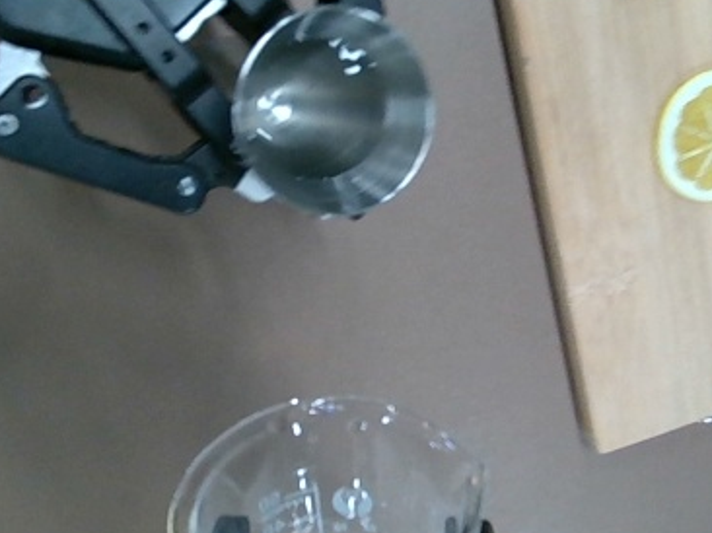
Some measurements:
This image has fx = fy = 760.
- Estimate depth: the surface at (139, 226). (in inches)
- roughly 12.9 inches
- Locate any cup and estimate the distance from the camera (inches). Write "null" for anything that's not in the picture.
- (335, 113), 7.4 inches
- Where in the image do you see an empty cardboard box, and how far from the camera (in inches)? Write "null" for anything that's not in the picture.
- null
